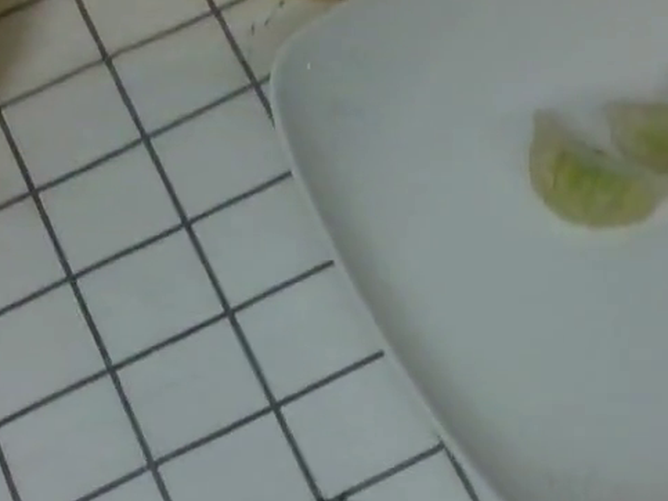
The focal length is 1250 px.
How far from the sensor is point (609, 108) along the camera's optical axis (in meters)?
0.471

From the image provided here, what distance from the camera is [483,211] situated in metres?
0.460

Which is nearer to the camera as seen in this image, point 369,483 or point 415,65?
point 369,483

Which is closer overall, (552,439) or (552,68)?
(552,439)

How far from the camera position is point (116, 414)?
0.440 metres

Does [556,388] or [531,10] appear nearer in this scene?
[556,388]

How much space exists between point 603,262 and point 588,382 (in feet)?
0.150

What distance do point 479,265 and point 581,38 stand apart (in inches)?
3.96

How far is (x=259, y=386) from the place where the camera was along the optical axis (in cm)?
44.3

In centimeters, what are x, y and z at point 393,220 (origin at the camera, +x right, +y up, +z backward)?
(2.2, 1.1, -45.9)

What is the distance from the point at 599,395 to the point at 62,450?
18.8cm

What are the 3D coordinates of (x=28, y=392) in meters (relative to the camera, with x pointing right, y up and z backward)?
(-0.110, -0.051, -0.445)

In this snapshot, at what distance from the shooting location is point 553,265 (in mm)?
451

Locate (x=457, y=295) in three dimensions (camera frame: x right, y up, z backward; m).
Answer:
(0.044, -0.016, -0.448)

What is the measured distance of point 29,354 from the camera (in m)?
0.450

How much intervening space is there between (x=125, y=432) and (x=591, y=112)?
208 mm

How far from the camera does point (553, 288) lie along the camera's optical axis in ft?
1.470

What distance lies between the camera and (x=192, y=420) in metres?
0.439

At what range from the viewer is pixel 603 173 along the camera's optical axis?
0.461 metres

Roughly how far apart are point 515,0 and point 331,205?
11.3 cm

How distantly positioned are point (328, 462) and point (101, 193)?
0.446 feet
